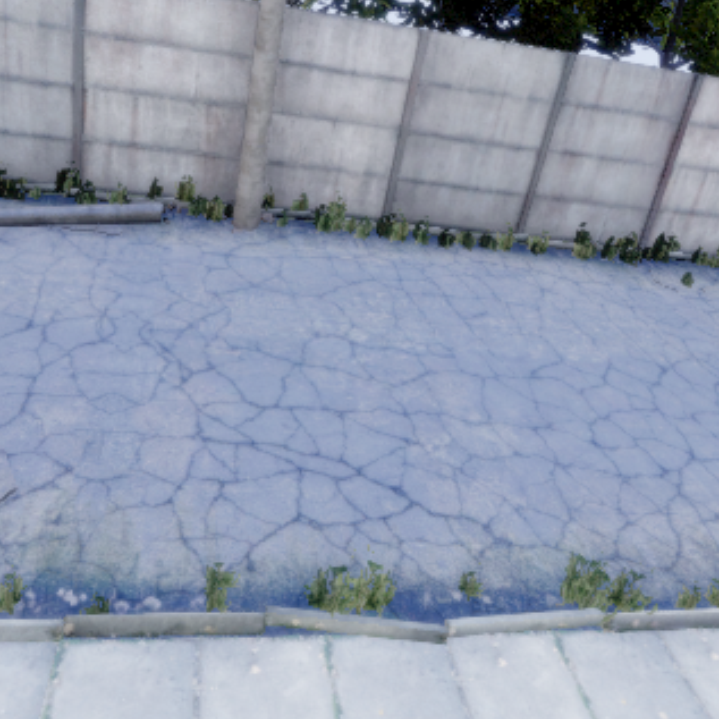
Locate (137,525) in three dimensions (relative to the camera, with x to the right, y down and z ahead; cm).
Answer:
(-200, 146, 667)

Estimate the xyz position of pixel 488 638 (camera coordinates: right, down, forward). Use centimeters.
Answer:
(107, 230, 639)

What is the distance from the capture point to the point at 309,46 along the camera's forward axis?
12297mm

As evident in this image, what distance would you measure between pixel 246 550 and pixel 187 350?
3306mm

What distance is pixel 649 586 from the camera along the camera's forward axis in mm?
7265

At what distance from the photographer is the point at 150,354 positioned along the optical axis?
8955 mm

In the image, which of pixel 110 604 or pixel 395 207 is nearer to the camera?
pixel 110 604

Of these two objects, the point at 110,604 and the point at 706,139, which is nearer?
the point at 110,604

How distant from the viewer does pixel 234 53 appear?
39.9ft

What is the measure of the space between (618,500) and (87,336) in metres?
6.55

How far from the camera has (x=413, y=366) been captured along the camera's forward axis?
989 cm

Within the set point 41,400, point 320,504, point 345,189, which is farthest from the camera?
point 345,189

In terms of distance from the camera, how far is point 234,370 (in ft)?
29.5

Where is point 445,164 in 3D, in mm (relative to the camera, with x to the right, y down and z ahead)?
(1688, -3862, 13962)

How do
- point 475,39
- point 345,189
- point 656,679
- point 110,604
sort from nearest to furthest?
point 110,604 < point 656,679 < point 475,39 < point 345,189

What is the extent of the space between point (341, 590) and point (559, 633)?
6.45 feet

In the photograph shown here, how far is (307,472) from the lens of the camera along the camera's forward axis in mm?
7687

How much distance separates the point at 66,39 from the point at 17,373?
6.58m

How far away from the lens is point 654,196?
15231 mm

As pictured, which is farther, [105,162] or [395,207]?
[395,207]

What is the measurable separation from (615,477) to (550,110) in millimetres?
8047

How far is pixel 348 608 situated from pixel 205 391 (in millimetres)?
3258

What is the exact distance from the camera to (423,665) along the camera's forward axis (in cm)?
605
